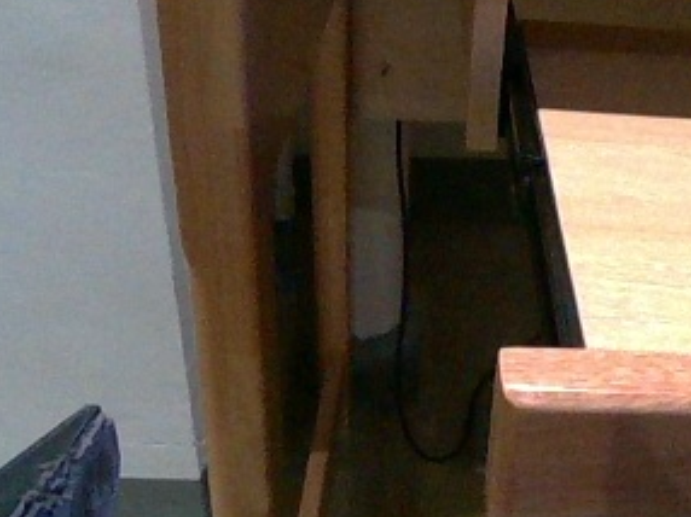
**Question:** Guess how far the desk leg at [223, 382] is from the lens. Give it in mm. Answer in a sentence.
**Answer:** From the lens, the desk leg at [223, 382] is about 510 millimeters away.

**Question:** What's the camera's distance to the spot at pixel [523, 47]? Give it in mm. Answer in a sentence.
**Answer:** The spot at pixel [523, 47] is at a depth of 445 millimeters.

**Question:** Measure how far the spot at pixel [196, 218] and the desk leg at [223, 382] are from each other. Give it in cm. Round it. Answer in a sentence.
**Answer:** Between the spot at pixel [196, 218] and the desk leg at [223, 382], the distance is 10 centimeters.

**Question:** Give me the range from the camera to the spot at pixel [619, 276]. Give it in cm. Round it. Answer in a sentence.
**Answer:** The camera is separated from the spot at pixel [619, 276] by 29 centimeters.

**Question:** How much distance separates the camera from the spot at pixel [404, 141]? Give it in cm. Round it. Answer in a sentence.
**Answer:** The spot at pixel [404, 141] has a depth from the camera of 100 centimeters.

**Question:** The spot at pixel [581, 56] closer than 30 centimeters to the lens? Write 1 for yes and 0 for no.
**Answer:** 0

